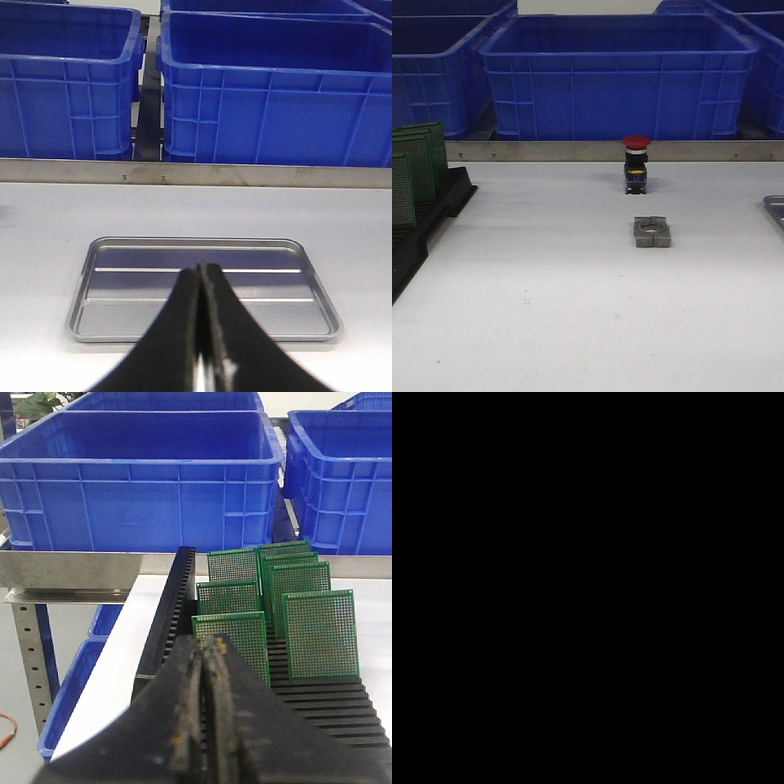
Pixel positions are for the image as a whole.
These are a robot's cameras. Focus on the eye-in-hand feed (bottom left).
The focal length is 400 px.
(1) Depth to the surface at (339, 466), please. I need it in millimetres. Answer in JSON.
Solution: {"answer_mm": 528}
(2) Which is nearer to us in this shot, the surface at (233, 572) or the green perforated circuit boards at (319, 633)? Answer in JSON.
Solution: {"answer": "green perforated circuit boards at (319, 633)"}
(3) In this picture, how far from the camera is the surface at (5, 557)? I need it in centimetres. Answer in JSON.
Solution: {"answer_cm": 63.3}
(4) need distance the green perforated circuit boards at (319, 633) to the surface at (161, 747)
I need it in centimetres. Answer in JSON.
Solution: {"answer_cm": 31.3}
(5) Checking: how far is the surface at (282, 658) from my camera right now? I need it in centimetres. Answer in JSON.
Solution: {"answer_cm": 38.8}
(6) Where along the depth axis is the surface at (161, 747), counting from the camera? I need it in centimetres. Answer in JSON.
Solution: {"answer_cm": 6.3}
